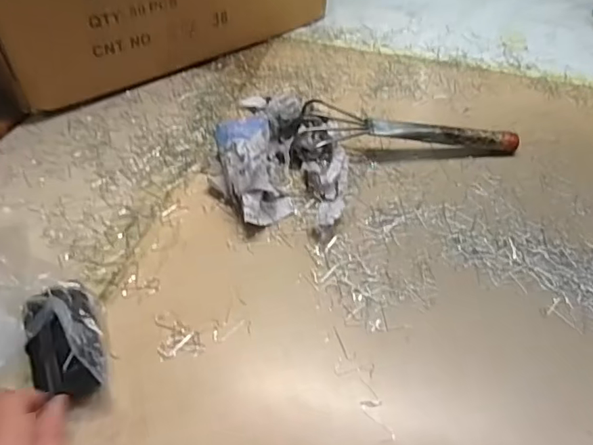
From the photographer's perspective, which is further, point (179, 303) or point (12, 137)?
point (12, 137)

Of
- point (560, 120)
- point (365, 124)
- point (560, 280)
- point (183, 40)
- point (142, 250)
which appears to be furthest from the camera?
point (183, 40)

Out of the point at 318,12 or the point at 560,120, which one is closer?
the point at 560,120

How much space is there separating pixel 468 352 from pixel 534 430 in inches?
3.27

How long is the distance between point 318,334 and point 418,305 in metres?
0.104

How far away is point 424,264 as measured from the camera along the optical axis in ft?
1.737

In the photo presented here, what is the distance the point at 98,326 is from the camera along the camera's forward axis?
46.9 centimetres

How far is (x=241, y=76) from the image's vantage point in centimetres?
78.5

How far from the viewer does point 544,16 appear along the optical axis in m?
0.908

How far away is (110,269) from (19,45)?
0.305 metres

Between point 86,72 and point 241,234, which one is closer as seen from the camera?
point 241,234

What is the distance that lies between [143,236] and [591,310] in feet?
1.564

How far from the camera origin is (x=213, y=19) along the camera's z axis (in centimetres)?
76.9

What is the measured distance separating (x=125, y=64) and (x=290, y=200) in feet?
1.094

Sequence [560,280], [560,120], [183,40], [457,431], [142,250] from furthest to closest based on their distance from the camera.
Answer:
[183,40] > [560,120] > [142,250] > [560,280] > [457,431]

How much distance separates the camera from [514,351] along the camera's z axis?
0.456 m

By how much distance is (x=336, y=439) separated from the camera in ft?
1.362

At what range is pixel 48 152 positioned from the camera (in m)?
0.670

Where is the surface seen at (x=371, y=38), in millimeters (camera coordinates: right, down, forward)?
(132, -321, 857)

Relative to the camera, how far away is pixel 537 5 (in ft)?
3.075

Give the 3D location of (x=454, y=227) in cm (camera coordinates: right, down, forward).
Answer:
(18.3, 0.6, 56.1)

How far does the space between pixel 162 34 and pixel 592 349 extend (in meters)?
0.671

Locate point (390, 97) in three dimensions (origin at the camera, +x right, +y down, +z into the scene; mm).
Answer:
(144, -189, 741)
